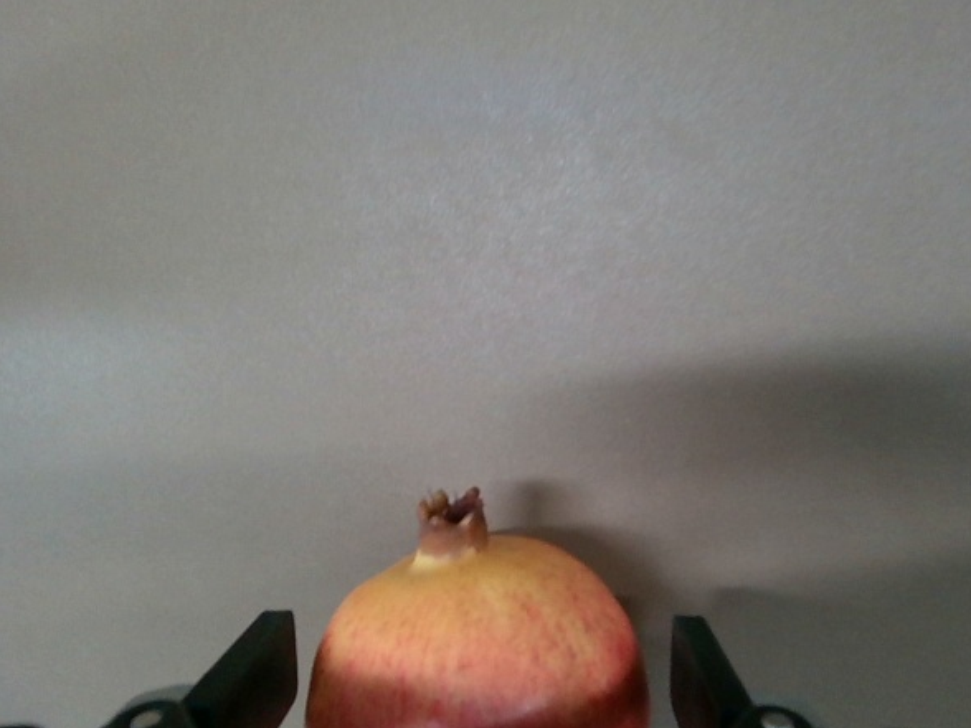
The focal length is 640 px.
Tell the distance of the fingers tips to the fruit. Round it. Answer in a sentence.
Right now, the fruit is 4 cm from the gripper tips.

